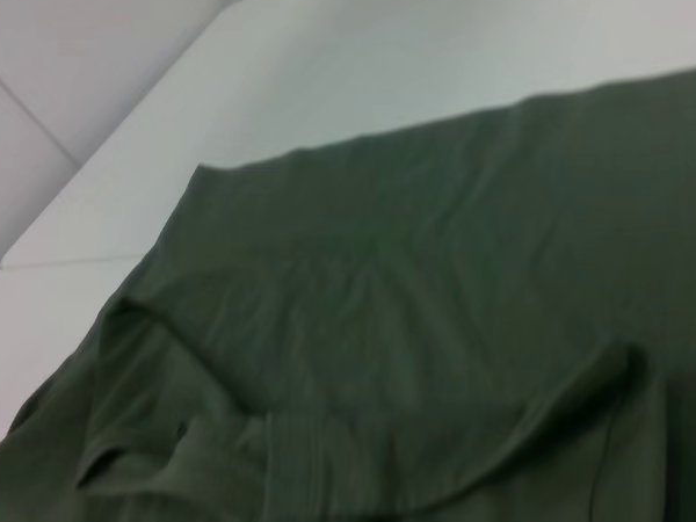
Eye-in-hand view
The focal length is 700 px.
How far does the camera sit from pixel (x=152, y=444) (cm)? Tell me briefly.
Somewhere near 45.2 cm.
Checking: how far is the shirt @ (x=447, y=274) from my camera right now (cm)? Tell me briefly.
42.8 cm from the camera.
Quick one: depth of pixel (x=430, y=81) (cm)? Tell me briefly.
Maybe 63.9 cm.
